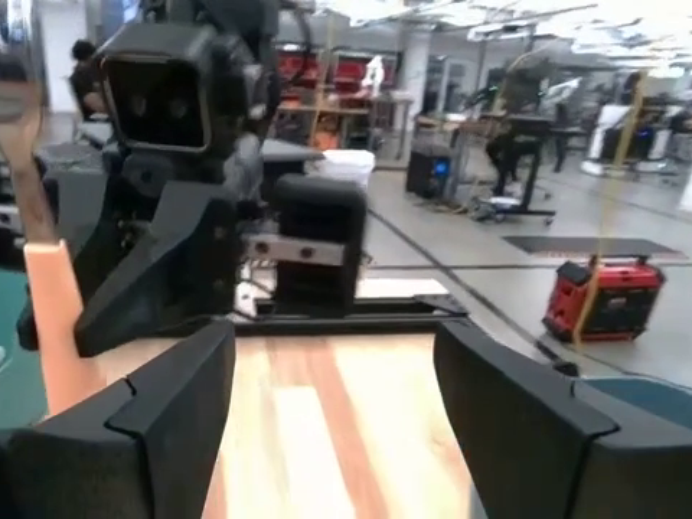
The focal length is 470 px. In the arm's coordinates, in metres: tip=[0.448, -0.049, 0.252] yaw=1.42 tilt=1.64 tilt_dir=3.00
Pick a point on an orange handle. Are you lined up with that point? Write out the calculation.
Orange handle: at (74, 379)
Spot straight below the gripper: below the picture
Offset right in the picture ≈ -0.079 m
Offset up in the picture ≈ 0.032 m
Picture right, in the arm's axes = (cos(yaw), sin(yaw)) = (cos(1.42), sin(1.42)) = (0.150, 0.989)
Picture up, in the arm's axes = (-sin(yaw), cos(yaw)) = (-0.989, 0.150)
Move = offset right × picture right + offset up × picture up = -0.079 × (0.150, 0.989) + 0.032 × (-0.989, 0.150) = (-0.043, -0.073) m
Target = tip + move = (0.448, -0.049) + (-0.043, -0.073) = (0.405, -0.122) m
Distance to move = √((-0.043)² + (-0.073)²) = 0.085 m
Lined up (within 0.02 m)? 0.085 ≥ 0.02, so no
